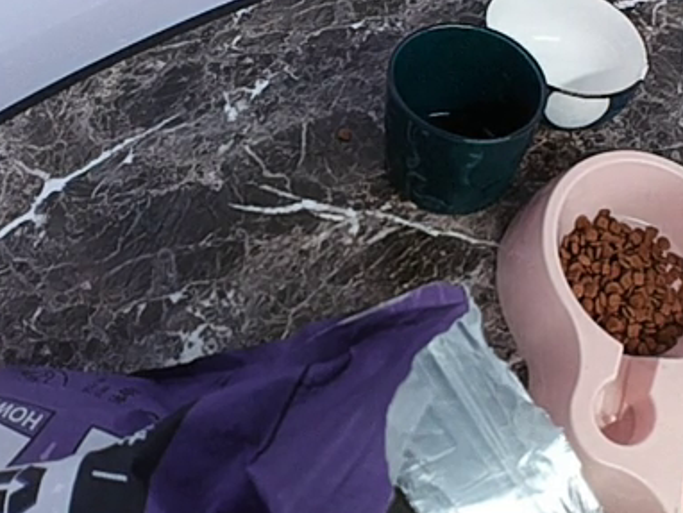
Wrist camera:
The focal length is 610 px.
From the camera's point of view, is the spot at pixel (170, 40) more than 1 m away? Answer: no
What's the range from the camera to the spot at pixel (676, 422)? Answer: 0.265 m
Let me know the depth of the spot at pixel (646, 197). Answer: 0.351 m
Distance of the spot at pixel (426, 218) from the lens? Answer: 0.376 m
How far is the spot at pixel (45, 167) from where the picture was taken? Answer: 0.399 m
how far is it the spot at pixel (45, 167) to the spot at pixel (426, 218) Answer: 0.266 m
